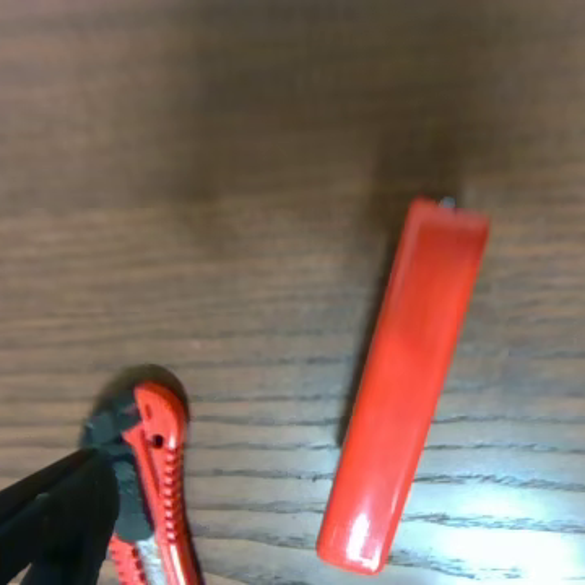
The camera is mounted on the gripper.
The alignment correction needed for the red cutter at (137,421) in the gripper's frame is 7.1 cm to the left and 4.1 cm down.
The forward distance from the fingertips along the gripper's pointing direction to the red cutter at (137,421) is 6.6 cm.
